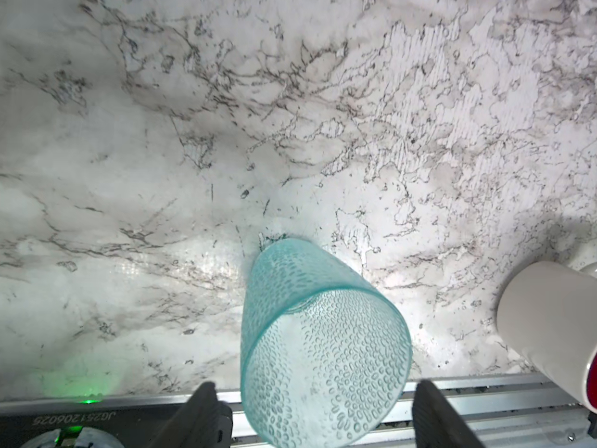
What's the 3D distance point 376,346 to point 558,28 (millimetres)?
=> 253 mm
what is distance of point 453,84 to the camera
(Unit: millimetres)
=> 220 mm
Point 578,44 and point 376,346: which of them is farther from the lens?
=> point 578,44
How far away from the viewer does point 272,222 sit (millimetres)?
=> 215 mm
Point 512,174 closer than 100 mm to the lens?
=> no
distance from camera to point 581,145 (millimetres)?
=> 261 mm
